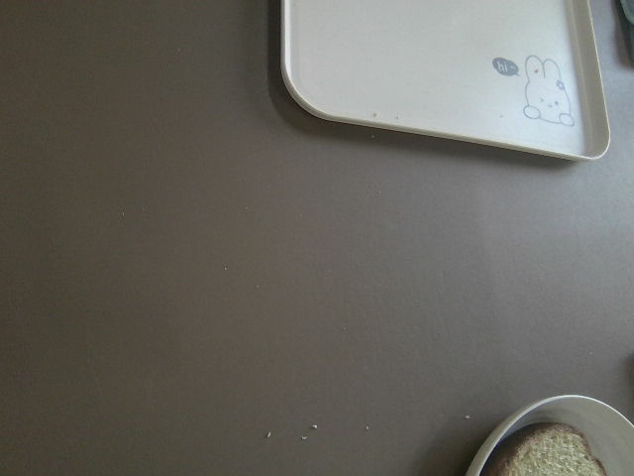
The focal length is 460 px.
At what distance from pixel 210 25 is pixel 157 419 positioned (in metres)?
0.242

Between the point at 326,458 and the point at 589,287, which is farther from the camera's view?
the point at 589,287

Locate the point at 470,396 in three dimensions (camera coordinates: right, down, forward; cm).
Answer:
(10.6, 10.8, 31.9)

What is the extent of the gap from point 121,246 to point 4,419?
9.9cm

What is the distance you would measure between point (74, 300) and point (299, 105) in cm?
18.4

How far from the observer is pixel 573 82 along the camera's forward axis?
428 millimetres

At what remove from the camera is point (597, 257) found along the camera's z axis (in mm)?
395

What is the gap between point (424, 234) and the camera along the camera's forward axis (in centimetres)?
33.2

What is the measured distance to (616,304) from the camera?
1.288 ft

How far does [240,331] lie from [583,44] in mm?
424

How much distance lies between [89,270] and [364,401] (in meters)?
0.179

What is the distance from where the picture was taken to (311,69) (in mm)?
323

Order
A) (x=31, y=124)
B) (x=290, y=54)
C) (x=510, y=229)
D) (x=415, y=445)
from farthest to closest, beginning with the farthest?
1. (x=510, y=229)
2. (x=290, y=54)
3. (x=415, y=445)
4. (x=31, y=124)

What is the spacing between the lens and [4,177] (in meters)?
0.239

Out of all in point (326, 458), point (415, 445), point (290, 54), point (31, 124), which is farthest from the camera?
point (290, 54)

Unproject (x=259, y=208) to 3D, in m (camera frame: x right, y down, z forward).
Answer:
(-0.037, -0.020, 0.289)

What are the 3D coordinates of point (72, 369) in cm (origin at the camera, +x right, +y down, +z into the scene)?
(-12.5, 6.6, 23.4)

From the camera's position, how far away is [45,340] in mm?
232

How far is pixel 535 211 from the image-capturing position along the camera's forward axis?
377 millimetres

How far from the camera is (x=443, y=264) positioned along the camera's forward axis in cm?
33.3

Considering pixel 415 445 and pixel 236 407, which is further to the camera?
pixel 415 445

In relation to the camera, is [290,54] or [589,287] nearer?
[290,54]

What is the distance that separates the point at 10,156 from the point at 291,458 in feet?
0.743
